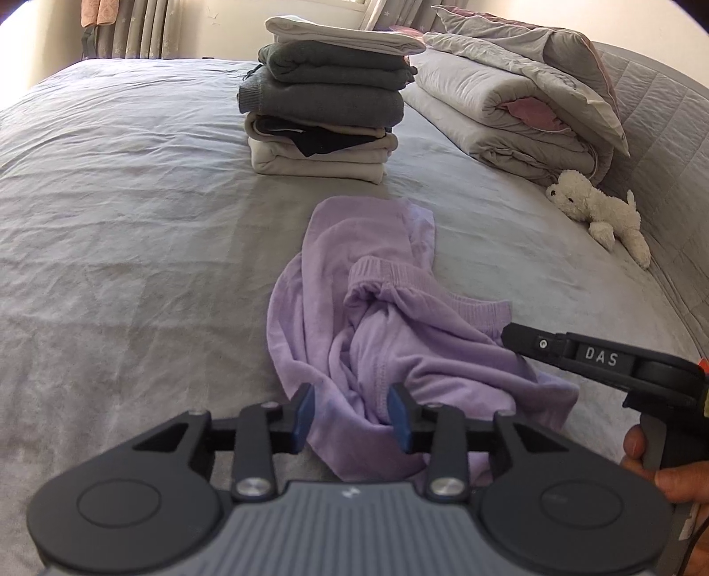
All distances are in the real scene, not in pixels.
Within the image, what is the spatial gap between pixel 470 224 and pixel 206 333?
0.36 m

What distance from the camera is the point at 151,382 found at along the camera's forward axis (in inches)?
6.46

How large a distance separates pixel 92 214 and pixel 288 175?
0.765 feet

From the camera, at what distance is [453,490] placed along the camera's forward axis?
0.06 metres

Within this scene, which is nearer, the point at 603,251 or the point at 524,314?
the point at 524,314

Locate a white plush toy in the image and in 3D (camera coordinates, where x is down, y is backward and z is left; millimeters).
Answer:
(597, 212), at (-222, -561, -554)

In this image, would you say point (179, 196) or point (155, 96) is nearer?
point (179, 196)

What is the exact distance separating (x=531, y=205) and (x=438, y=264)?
1.298 feet

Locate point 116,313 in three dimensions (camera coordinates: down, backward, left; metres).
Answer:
(0.001, -0.184, 0.157)

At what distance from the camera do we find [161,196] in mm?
282

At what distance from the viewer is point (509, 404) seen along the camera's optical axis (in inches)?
6.31

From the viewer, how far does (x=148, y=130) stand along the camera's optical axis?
38.6cm

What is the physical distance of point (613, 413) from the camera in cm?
24.4

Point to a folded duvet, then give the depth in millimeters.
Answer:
[509,102], 577 millimeters

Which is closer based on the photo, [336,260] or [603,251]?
[336,260]

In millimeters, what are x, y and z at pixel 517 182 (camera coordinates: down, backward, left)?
(-296, -644, -383)

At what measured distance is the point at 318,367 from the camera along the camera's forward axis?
0.19m

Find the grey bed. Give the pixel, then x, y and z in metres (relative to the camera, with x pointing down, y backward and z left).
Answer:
[132,221], at (-0.083, -0.246, 0.197)

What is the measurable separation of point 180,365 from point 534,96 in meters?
0.85

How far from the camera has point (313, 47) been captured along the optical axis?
0.27 meters
